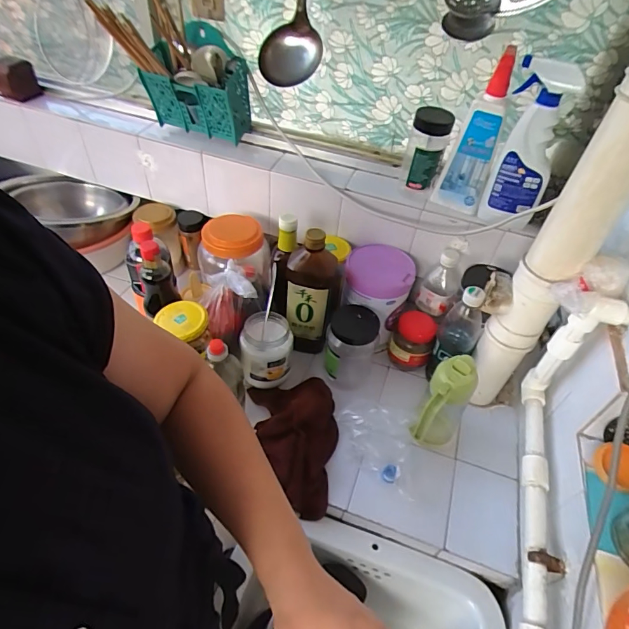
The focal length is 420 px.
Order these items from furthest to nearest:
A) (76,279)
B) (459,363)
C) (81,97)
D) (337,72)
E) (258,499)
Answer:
(81,97), (337,72), (459,363), (258,499), (76,279)

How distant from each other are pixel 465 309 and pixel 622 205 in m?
0.268

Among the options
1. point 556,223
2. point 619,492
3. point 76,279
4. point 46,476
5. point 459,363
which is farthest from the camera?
point 459,363

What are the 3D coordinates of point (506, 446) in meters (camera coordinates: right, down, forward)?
(0.351, 0.241, 0.769)

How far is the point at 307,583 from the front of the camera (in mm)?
309

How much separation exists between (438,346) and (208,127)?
59.1cm

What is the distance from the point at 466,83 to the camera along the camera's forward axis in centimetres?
67.4

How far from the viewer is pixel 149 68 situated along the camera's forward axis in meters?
0.739

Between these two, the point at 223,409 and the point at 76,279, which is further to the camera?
the point at 223,409

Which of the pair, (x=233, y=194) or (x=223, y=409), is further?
(x=233, y=194)

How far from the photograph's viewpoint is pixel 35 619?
0.195 meters

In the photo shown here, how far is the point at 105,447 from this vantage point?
247mm

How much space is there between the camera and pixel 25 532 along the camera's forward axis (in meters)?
0.204

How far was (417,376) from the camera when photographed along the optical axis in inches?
32.62

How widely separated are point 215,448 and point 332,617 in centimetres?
15.3

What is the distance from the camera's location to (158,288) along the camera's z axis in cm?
69.5

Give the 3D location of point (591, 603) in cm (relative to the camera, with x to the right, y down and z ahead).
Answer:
(28.8, 30.2, 43.8)

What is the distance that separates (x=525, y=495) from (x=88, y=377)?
1.819ft

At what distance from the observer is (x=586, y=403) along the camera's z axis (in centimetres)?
61.4

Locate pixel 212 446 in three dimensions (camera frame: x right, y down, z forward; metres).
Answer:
(-0.088, 0.114, 0.362)

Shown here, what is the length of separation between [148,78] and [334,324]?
0.557 meters

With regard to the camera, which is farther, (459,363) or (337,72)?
(337,72)

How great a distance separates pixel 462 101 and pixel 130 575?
0.775 metres
